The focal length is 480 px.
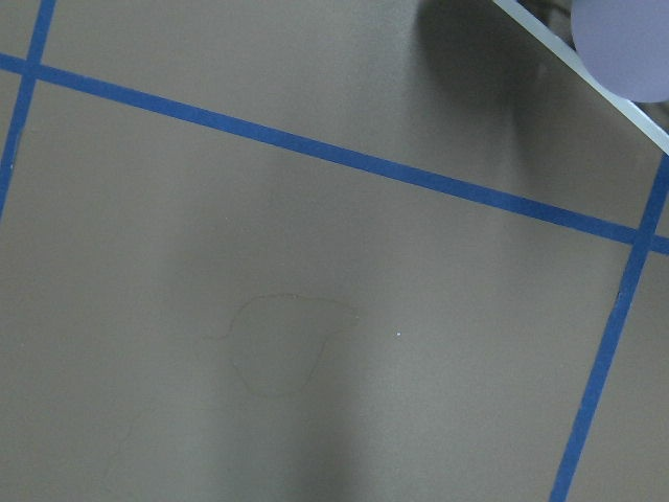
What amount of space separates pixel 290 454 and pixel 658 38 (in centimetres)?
29.7

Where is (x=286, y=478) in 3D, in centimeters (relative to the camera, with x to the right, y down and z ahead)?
(-3.1, 15.0, 31.5)

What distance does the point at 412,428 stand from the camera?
0.307m

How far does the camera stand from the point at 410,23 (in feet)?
0.964

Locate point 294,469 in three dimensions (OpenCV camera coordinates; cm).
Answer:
(-2.6, 14.3, 31.4)

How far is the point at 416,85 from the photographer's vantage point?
0.296m

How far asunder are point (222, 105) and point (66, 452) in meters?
0.254

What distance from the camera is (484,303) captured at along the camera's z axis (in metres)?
0.300

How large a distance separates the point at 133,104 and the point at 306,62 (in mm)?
114

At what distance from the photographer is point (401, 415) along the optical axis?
30.7 centimetres

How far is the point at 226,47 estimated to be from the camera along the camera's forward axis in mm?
303

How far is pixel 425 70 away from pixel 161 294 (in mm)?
219

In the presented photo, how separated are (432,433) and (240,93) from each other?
24.7 centimetres

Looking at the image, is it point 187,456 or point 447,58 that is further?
point 187,456

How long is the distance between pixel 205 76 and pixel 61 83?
0.314 ft

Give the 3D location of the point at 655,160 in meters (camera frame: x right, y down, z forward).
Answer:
(0.192, -0.053, 0.288)

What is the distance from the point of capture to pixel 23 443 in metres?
0.326

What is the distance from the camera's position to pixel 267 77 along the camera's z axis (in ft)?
0.990

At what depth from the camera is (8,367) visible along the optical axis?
324 millimetres
